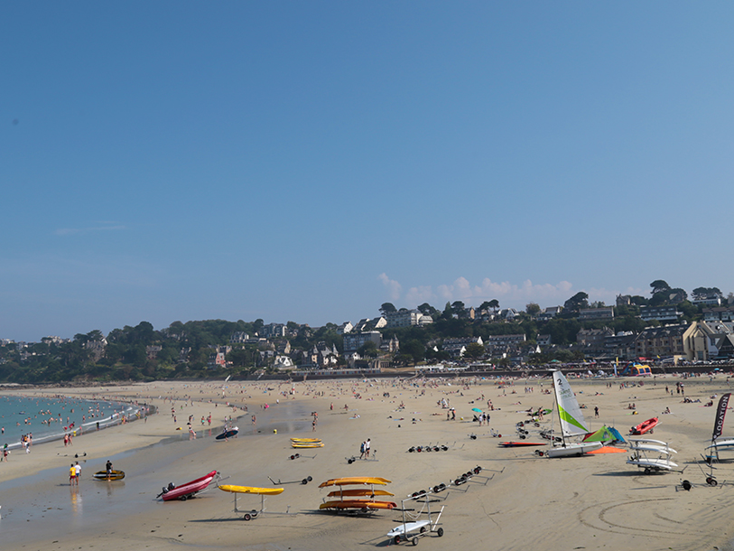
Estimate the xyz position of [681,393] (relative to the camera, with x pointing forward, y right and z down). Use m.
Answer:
(56.76, 30.37, 11.65)

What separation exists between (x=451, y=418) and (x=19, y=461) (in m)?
31.4

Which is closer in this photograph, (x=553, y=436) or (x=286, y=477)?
(x=286, y=477)

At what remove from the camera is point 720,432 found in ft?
77.3

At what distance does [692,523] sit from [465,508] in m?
6.00

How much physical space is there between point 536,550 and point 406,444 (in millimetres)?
18747

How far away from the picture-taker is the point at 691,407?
4517 centimetres

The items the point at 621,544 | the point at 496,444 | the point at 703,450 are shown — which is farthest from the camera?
the point at 496,444

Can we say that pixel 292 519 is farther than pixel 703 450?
No

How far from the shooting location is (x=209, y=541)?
15303 mm

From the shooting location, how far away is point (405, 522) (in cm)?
1524

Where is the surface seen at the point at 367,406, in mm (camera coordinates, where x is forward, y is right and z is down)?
(61872, -74, 14924)

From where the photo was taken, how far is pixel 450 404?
5971cm

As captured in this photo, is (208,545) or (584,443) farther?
(584,443)

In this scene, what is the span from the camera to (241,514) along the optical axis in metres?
18.1

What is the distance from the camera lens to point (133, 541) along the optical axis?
606 inches

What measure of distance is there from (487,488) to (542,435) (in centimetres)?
1261

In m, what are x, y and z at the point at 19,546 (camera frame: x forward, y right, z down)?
(15.26, -10.32, 8.07)

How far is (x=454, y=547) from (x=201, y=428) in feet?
125

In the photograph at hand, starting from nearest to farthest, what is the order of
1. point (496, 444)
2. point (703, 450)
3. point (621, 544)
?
point (621, 544), point (703, 450), point (496, 444)

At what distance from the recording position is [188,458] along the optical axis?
1229 inches

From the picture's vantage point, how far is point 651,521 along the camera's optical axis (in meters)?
15.6

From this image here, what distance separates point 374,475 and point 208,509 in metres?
7.52
